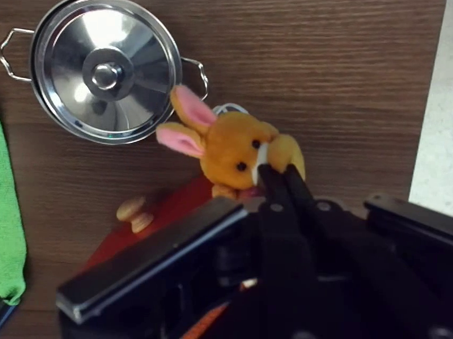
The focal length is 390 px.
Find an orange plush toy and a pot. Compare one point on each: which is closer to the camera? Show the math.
Orange plush toy: pixel (234, 142), depth: about 16.8 cm
Pot: pixel (104, 59), depth: about 25.8 cm
Comparison: 16.8 < 25.8
Closer to the camera: orange plush toy
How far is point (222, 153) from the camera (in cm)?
16.9
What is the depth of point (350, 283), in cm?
9.7
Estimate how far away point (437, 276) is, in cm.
10.9
